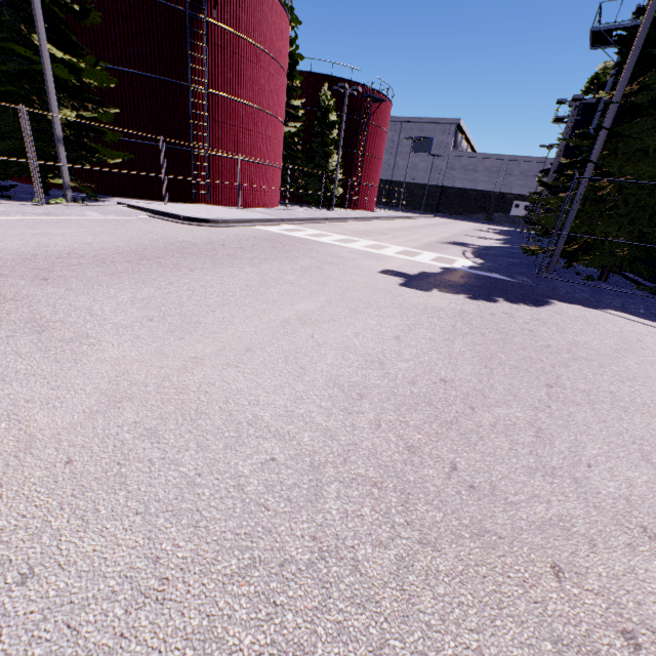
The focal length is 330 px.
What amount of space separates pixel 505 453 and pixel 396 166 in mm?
70948

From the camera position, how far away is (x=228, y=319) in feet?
16.0

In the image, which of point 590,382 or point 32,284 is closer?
point 590,382

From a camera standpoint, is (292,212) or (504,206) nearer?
(292,212)

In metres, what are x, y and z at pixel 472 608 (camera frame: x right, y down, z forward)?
(0.77, 1.49, 1.75)

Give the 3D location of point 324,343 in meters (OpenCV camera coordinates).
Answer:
(-0.05, 0.22, 4.51)

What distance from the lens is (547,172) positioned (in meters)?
40.1

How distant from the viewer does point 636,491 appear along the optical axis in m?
2.68

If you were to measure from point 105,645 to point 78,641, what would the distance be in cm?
12

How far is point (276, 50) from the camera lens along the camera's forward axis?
21.2m

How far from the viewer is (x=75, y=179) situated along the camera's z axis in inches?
571

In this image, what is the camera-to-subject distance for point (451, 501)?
236cm

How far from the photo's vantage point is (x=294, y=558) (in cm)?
187

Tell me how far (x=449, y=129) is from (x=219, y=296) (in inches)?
2647

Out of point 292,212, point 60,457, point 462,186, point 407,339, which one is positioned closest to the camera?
point 60,457

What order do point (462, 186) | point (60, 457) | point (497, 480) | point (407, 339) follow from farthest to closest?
point (462, 186), point (407, 339), point (497, 480), point (60, 457)

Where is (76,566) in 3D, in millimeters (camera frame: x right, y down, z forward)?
(-1304, 1235, 1699)

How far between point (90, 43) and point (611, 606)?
960 inches

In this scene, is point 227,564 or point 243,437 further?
point 243,437

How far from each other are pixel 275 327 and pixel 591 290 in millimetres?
10315

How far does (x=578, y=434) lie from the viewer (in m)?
3.31

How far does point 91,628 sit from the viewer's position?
4.86ft

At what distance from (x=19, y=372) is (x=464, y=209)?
7254 centimetres
